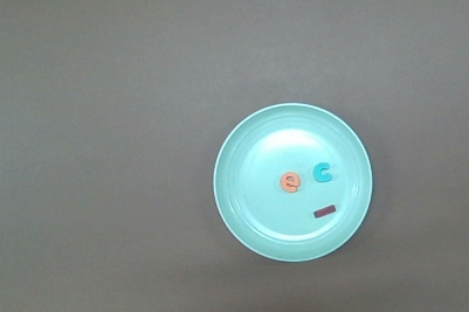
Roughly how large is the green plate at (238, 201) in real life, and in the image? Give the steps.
Actual span: about 19.7 cm
Opposite edges: (213, 182), (372, 182)
Span in pixels = 372 - 213 = 159 px
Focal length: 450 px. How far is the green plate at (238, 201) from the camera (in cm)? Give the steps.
Distance = focal length * actual span / span in pixels = 450 * 19.7 / 159 = 55.8 cm
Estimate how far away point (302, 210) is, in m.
0.583
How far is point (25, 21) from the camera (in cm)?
56.6
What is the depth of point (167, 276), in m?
0.598
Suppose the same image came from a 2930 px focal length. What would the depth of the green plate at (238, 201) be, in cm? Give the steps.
Distance = focal length * actual span / span in pixels = 2930 * 19.7 / 159 = 363.0 cm
